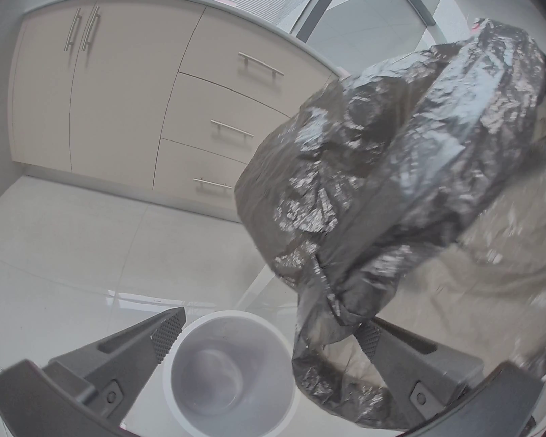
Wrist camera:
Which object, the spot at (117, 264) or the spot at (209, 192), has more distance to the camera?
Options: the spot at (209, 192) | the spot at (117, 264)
the spot at (209, 192)
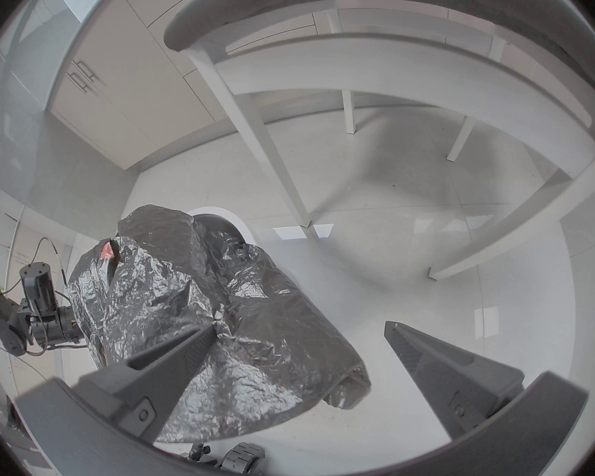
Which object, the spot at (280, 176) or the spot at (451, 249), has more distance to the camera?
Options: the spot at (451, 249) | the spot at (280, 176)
the spot at (451, 249)
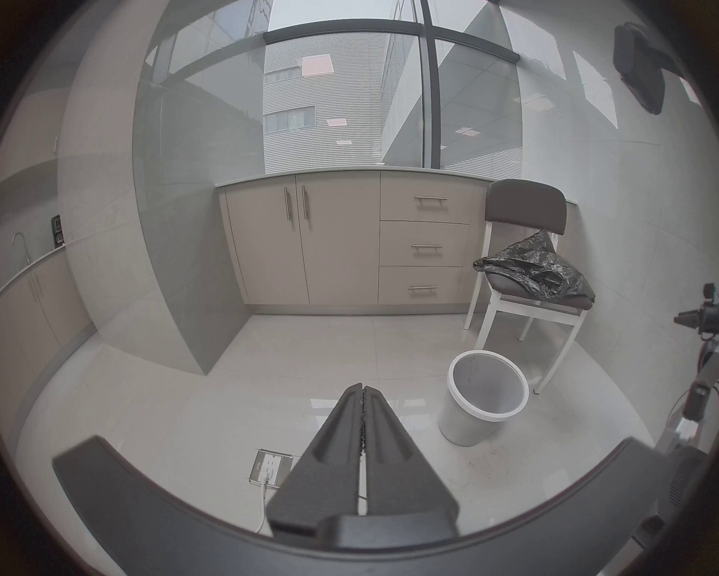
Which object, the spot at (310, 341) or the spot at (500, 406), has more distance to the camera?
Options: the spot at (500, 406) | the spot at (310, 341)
the spot at (310, 341)
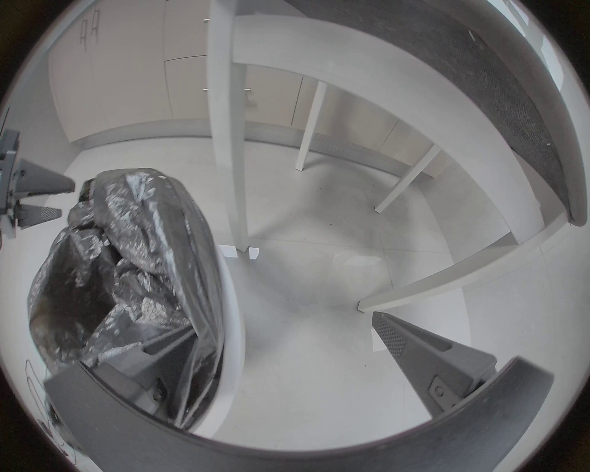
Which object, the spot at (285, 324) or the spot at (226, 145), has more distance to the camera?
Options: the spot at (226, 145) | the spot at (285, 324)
the spot at (285, 324)
